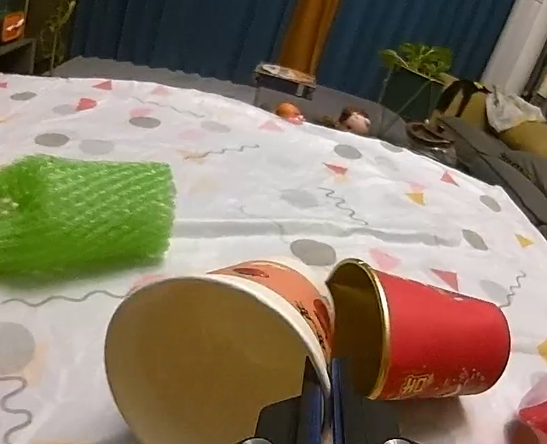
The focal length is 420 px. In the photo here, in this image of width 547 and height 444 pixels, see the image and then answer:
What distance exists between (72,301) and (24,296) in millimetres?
27

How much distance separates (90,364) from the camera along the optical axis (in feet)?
0.541

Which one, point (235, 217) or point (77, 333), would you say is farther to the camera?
point (235, 217)

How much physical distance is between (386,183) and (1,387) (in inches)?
15.12

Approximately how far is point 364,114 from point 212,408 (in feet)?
4.338

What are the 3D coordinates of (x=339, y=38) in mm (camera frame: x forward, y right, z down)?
(2968, 466, -1418)

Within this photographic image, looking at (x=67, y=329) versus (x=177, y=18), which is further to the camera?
(x=177, y=18)

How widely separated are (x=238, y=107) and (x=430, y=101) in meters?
0.963

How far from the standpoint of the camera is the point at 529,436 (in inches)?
6.44

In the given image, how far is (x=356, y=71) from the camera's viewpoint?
310.2cm

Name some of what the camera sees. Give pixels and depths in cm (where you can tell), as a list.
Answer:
- orange-and-white paper cup (210, 351): 14.7 cm
- red paper cup (436, 338): 15.9 cm
- green foam net (73, 218)
- white cloth (264, 153): 40.9 cm

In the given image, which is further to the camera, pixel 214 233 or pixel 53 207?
pixel 214 233

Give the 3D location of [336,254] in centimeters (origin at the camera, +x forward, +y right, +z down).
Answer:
(29.0, 4.4, 2.3)

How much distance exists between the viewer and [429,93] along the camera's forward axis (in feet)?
3.963

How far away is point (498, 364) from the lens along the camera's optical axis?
0.570 feet

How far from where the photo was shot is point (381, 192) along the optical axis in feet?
1.320

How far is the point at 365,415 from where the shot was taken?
0.089 m

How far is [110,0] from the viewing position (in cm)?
271.3
